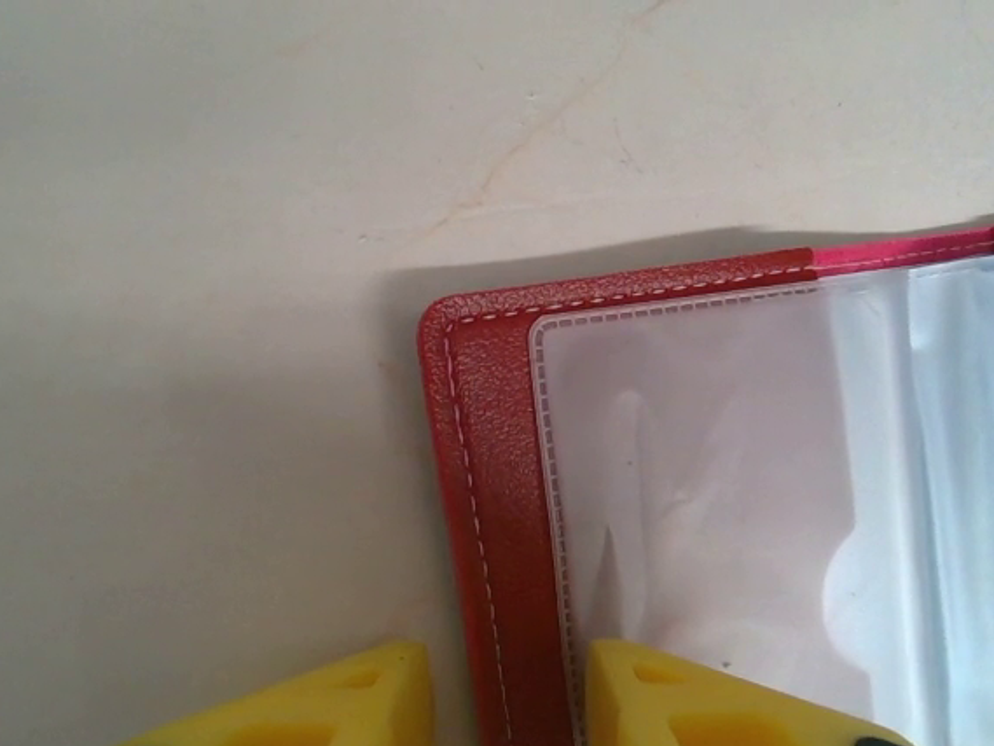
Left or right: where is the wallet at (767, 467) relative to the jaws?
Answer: right
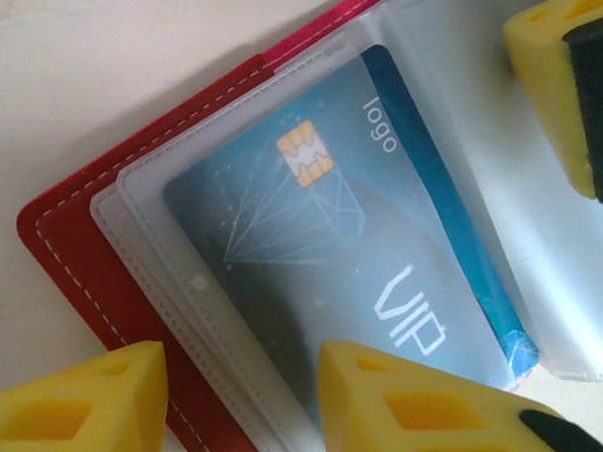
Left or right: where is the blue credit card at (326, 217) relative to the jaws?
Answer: right
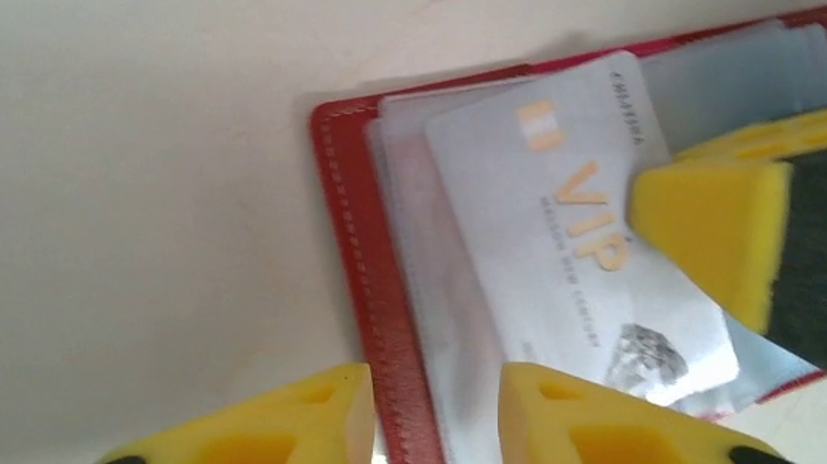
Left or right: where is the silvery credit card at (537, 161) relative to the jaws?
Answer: right
